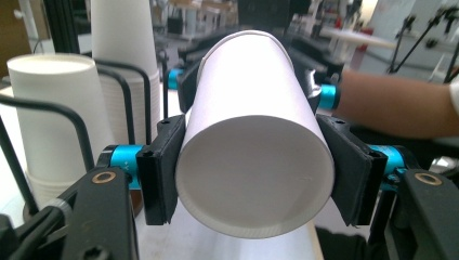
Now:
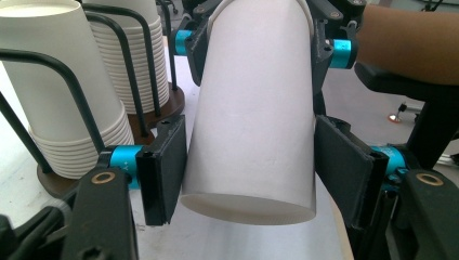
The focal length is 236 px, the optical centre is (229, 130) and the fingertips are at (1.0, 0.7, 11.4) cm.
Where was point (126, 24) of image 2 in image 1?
[130, 77]
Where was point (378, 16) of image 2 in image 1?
[348, 80]
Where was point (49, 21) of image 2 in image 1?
[66, 76]
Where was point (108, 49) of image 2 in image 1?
[112, 97]
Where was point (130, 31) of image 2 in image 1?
[133, 84]
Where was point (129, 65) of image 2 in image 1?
[129, 112]
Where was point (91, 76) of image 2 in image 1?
[95, 122]
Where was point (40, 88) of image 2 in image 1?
[47, 132]
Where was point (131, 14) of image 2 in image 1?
[135, 68]
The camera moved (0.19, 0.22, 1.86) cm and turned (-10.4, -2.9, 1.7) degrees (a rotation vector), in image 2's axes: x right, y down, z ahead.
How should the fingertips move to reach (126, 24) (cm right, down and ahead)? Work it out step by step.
Same point in image 1: (130, 77)
Lens distortion: small
Corrected for the turn = (130, 77) rotated by (10.4, 2.9, -1.7) degrees = (136, 34)
Shift in x = 136 − 126 = 10 px
Pixels from centre = 136 − 229 = -93 px
Depth = (focal length × move right − pixels from centre × move ahead) ÷ shift = (236 × 0.19 − (-93) × 1.86) ÷ 10 = (44.84 − (-172.98)) ÷ 10 = 217.82 ÷ 10 = 21.8 cm
Right of the camera ≈ -9.7 cm
Down from the camera ≈ -9.9 cm
Offset = (right, down, depth) − fingertips = (-9.7, -9.9, 21.8) − (1.0, 0.7, 11.4) = (-10.7, -10.6, 10.4) cm
Is that point where the fingertips would close? no
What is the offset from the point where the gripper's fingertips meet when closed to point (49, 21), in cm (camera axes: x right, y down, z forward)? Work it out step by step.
Same point in image 1: (66, 76)
Lens distortion: small
Corrected for the turn = (66, 76) rotated by (10.4, 2.9, -1.7) degrees = (72, 36)
Shift in x = 72 − 49 = 23 px
Pixels from centre = 72 − 229 = -157 px
Depth = (focal length × move right − pixels from centre × move ahead) ÷ shift = (236 × 0.19 − (-157) × 1.86) ÷ 23 = (44.84 − (-292.02)) ÷ 23 = 336.86 ÷ 23 = 14.6 cm
Right of the camera ≈ -11.3 cm
Down from the camera ≈ -6.9 cm
Offset = (right, down, depth) − fingertips = (-11.3, -6.9, 14.6) − (1.0, 0.7, 11.4) = (-12.3, -7.6, 3.2) cm
Is that point where the fingertips would close? no
